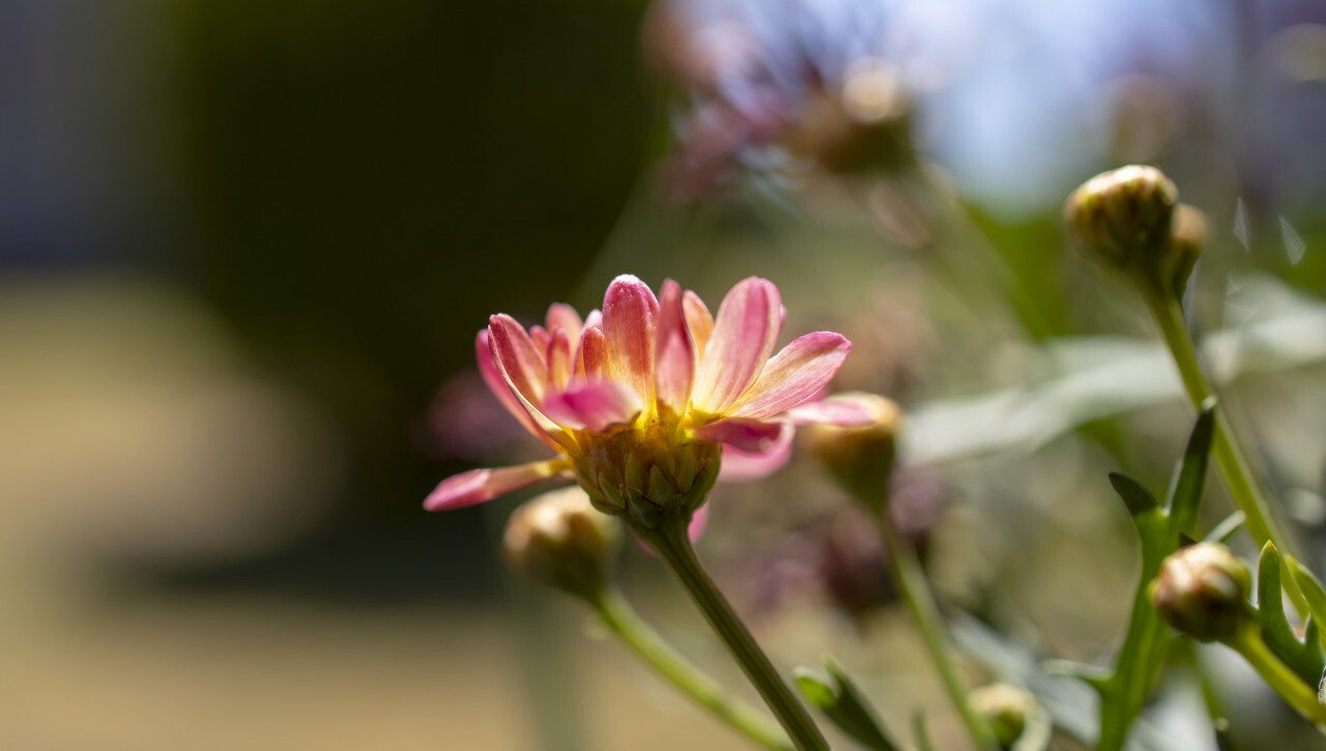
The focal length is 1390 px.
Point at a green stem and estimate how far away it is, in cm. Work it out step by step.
Position in the image: (1222, 433)
Edges: (1144, 279), (1305, 613)
Span in the image = √((1305 − 1144)² + (613 − 279)²) = 371 px
True span ≈ 3.1 cm
Distance from the camera = focal length × true span / span in the image = 1390 × 3.1 / 371 = 11.6 cm
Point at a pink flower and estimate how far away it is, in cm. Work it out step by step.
Position in the image: (655, 396)
Edges: (432, 491), (846, 355)
Span in the image = √((846 − 432)² + (491 − 355)²) = 436 px
True span ≈ 3.4 cm
Distance from the camera = focal length × true span / span in the image = 1390 × 3.4 / 436 = 10.8 cm
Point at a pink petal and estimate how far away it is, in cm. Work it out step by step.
Position in the image: (489, 483)
Edges: (423, 501), (569, 463)
Span in the image = √((569 − 423)² + (501 − 463)²) = 151 px
True span ≈ 1.2 cm
Distance from the camera = focal length × true span / span in the image = 1390 × 1.2 / 151 = 11.0 cm
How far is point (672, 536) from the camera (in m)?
0.112
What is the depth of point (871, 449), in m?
0.159
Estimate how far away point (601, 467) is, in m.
0.112
